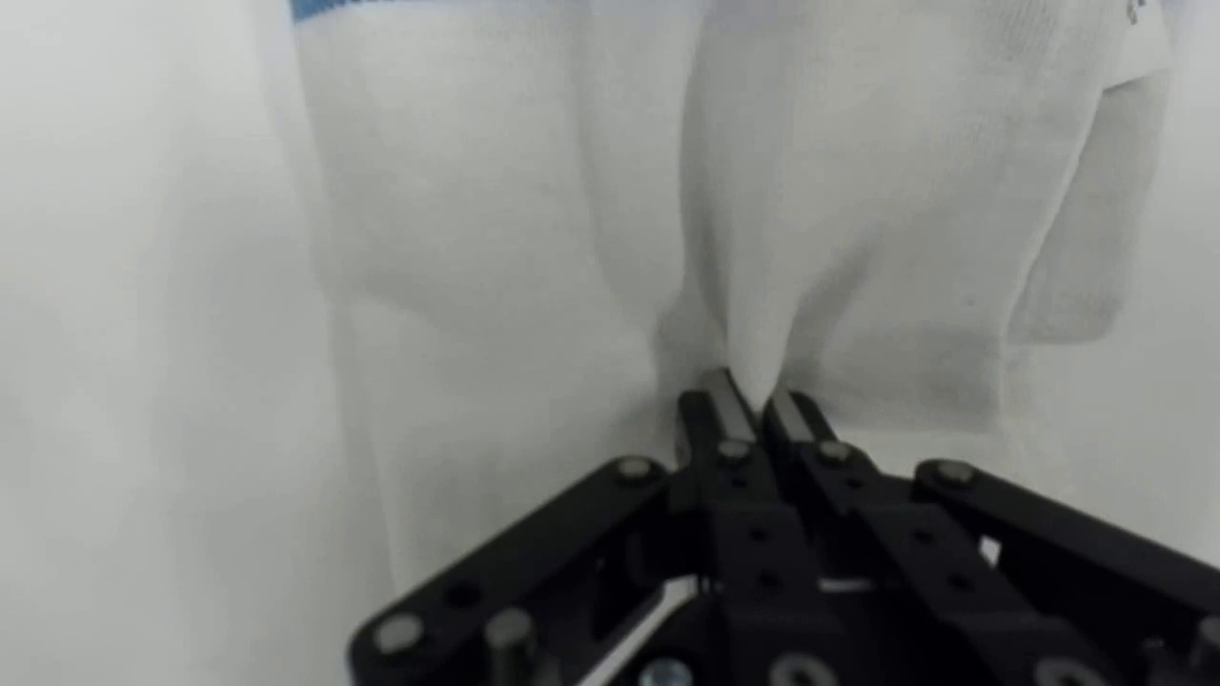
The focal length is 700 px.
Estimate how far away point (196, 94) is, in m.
0.161
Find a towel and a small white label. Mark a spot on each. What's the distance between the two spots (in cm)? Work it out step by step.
Towel: pixel (662, 189), depth ≈ 16.1 cm
Small white label: pixel (1146, 55), depth ≈ 15.7 cm
Difference across the image ≈ 11.2 cm
Depth difference = 16.1 - 15.7 = 0.4 cm
Total distance = sqrt(difference across the image^2 + depth difference^2) = sqrt(11.2^2 + 0.4^2) = 11.2 cm
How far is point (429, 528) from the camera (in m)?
0.178
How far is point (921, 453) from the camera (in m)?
0.173
